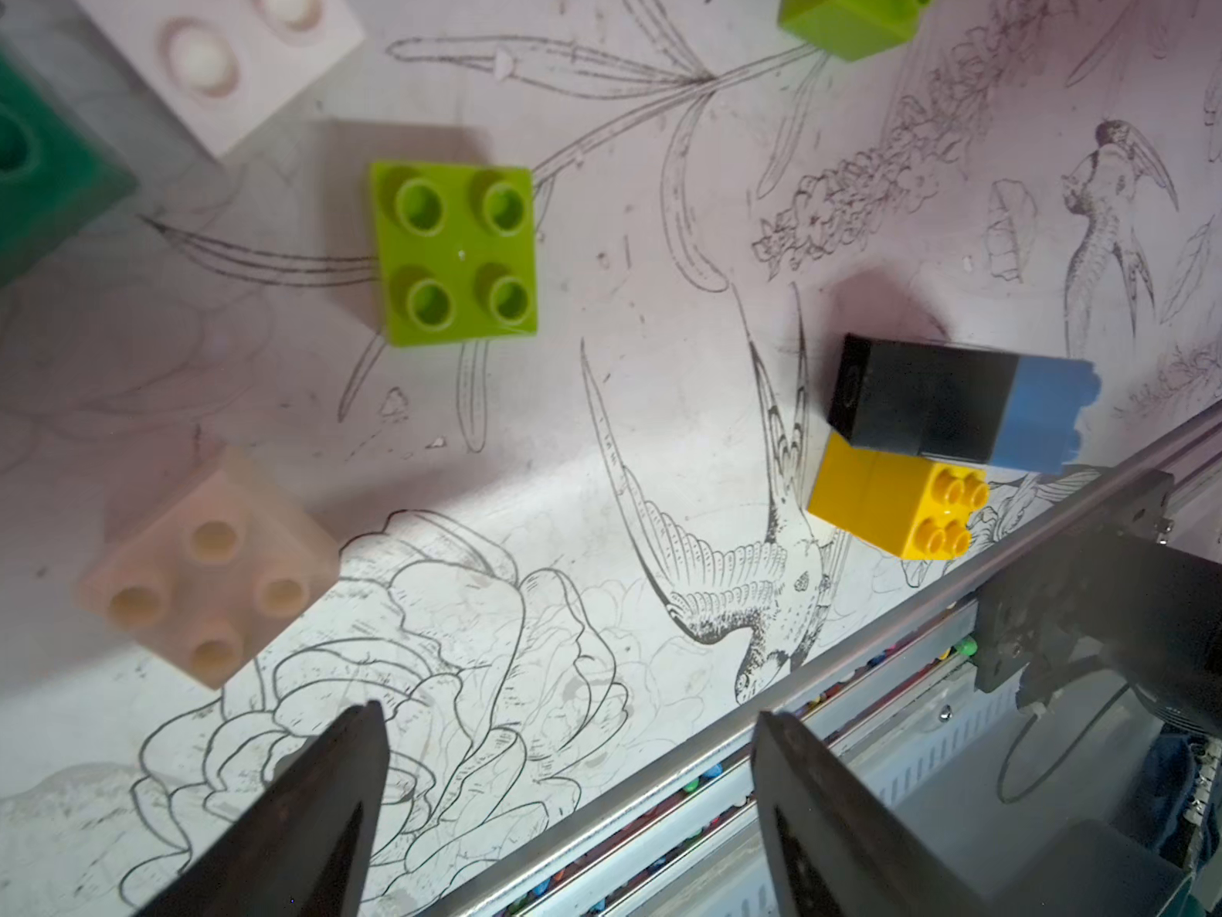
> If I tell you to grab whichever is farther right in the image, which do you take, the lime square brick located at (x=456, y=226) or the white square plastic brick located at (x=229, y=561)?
The lime square brick.
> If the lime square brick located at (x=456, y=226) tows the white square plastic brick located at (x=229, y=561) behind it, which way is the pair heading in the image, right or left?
Right.
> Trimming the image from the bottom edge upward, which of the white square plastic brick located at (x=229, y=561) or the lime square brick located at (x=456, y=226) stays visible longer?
The lime square brick.
